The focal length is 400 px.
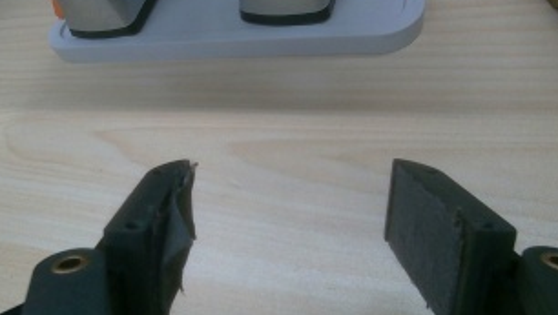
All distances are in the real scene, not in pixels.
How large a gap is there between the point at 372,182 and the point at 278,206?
0.133 feet

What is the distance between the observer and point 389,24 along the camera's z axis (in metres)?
0.196

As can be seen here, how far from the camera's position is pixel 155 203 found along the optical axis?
3.01 inches

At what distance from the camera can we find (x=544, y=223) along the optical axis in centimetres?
14.5

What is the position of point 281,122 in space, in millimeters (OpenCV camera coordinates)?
(1, -17, 193)

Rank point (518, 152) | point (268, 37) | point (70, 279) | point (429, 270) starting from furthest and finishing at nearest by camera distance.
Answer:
point (268, 37) > point (518, 152) > point (429, 270) > point (70, 279)

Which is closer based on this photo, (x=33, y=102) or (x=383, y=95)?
(x=383, y=95)

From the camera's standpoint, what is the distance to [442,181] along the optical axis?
0.288 feet

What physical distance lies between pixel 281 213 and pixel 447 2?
14.3 centimetres

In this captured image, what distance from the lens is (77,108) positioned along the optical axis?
23.2 centimetres

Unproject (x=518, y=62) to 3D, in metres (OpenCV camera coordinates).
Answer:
(0.107, -0.042, 0.183)

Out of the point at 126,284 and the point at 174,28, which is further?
the point at 174,28

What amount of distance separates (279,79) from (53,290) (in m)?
0.168

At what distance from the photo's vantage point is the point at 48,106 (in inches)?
9.44

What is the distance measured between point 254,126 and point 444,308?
13.4cm

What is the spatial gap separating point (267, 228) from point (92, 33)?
0.573ft

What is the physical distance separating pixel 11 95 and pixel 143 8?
108 mm

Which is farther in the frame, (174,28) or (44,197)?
(174,28)

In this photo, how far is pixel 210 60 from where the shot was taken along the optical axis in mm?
228

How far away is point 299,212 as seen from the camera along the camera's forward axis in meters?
0.166

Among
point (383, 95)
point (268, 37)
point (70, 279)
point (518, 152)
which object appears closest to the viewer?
point (70, 279)

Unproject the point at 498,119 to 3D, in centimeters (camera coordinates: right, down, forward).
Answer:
(9.1, -1.6, 17.0)

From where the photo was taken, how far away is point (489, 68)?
0.607 feet
